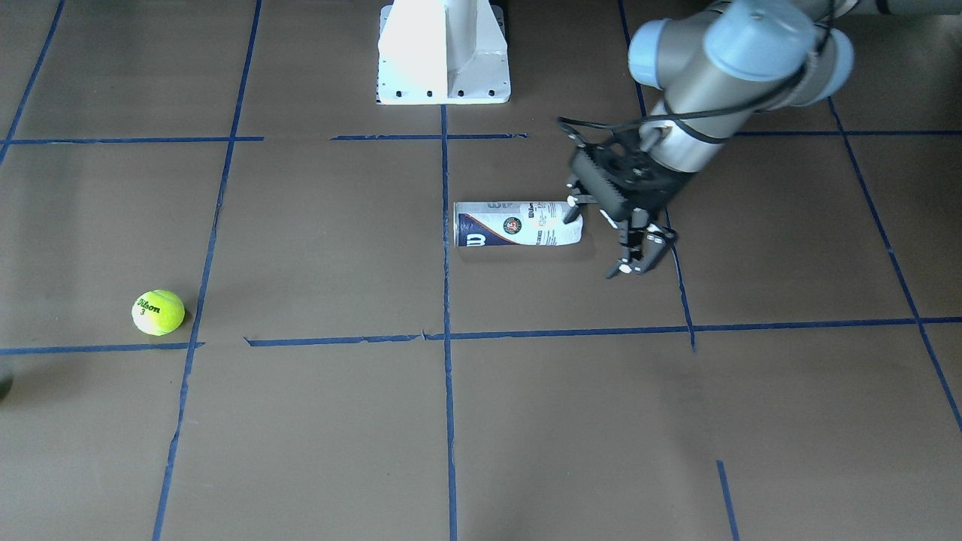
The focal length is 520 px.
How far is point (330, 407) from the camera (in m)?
0.780
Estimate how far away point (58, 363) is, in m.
0.785
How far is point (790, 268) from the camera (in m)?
0.918
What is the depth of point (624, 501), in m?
0.747
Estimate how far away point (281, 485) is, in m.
0.734
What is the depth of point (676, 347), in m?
0.844
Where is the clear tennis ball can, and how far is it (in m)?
(476, 224), 0.843 m
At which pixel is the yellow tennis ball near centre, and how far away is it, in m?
(155, 312), 0.766 m
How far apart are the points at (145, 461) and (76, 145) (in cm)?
60.5
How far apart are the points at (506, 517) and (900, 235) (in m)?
0.872
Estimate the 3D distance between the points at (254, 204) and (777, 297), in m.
0.923
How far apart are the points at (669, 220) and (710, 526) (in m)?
0.499
